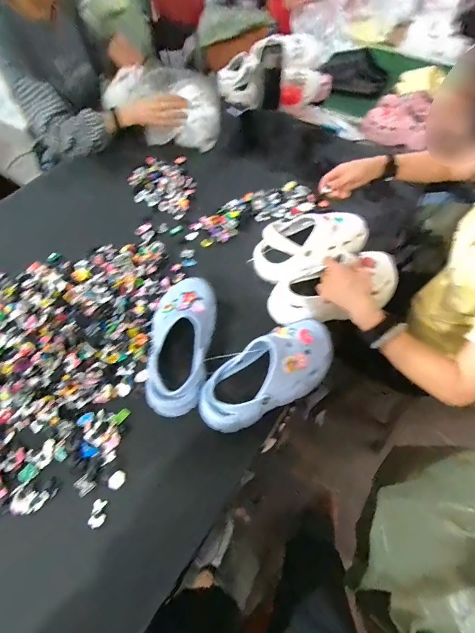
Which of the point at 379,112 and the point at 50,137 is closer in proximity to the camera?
the point at 50,137

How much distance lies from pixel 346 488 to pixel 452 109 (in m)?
1.367

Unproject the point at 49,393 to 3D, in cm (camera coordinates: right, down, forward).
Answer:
(-35.4, 14.6, 61.1)

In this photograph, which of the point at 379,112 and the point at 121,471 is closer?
the point at 121,471

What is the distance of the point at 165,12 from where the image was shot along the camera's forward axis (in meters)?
2.059

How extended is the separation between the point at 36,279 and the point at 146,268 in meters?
0.258

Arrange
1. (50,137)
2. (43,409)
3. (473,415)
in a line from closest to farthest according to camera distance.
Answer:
(43,409), (50,137), (473,415)

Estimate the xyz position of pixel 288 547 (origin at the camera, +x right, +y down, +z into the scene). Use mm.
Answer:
(169, 758, 1061)

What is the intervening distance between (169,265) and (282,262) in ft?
0.880

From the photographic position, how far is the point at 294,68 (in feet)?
3.902

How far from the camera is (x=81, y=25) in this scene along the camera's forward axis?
0.958 m

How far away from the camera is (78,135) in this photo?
0.874 meters

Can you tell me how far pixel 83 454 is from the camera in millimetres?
557

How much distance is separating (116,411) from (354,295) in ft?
1.564

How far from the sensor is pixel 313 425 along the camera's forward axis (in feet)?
4.593

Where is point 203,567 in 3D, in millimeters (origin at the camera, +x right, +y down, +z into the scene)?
(-115, 841, 1084)

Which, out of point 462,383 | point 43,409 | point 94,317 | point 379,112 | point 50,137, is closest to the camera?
point 462,383

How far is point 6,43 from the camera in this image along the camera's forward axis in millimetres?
694

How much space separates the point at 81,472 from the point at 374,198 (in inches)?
34.27

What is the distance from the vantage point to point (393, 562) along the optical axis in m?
0.510

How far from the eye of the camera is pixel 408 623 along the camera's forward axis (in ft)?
1.867

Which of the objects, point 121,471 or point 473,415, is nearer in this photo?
point 121,471

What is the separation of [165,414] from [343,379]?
101.6 cm
